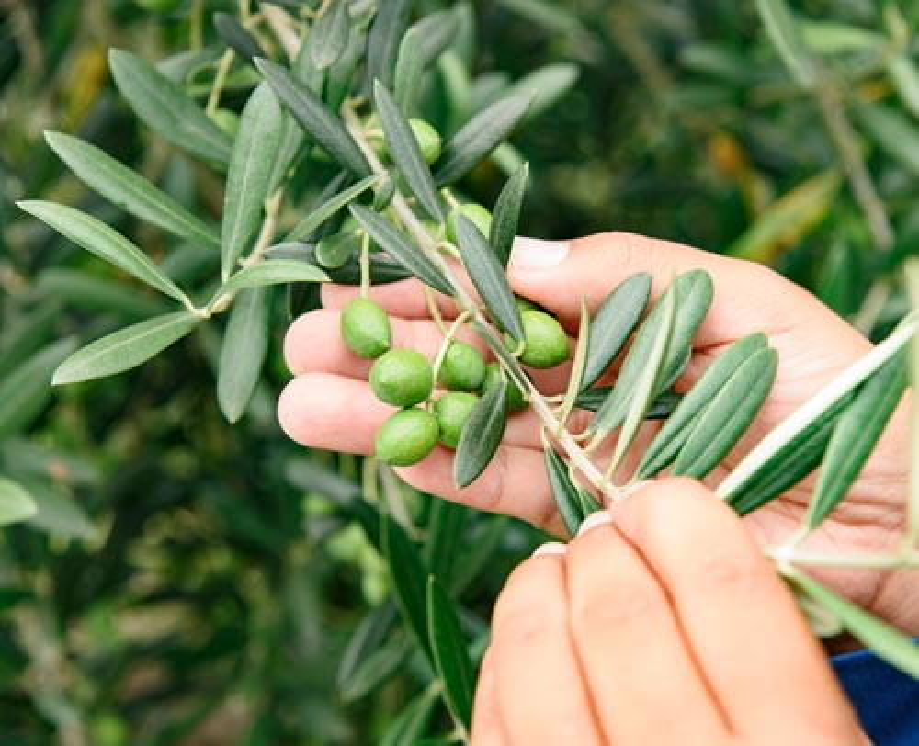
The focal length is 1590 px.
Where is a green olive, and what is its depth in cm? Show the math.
Location: (401, 377)
Endpoints: (370, 377), (432, 377)
Span in pixels = 432 - 370 = 62 px
Real span: about 1.7 cm
Distance = focal length * real span / span in pixels = 1590 * 1.7 / 62 = 43.6 cm
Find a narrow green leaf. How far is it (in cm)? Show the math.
Location: (249, 175)
Endpoints: (225, 278), (267, 85)
Span in pixels = sqrt((267 - 225)^2 + (278 - 85)^2) = 198 px
Real span: about 6.0 cm
Distance = focal length * real span / span in pixels = 1590 * 6.0 / 198 = 48.2 cm
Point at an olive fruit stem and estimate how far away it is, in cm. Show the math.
Location: (482, 322)
Endpoints: (342, 109), (607, 498)
Span in pixels = sqrt((607 - 342)^2 + (498 - 109)^2) = 471 px
Real span: about 13.3 cm
Distance = focal length * real span / span in pixels = 1590 * 13.3 / 471 = 44.9 cm
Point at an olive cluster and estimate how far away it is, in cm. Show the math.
Location: (451, 377)
Endpoints: (372, 388), (567, 357)
Span in pixels = sqrt((567 - 372)^2 + (388 - 357)^2) = 197 px
Real span: about 5.7 cm
Distance = focal length * real span / span in pixels = 1590 * 5.7 / 197 = 46.0 cm
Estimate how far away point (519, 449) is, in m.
0.534
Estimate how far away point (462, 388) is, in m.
0.467
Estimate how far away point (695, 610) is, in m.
0.362
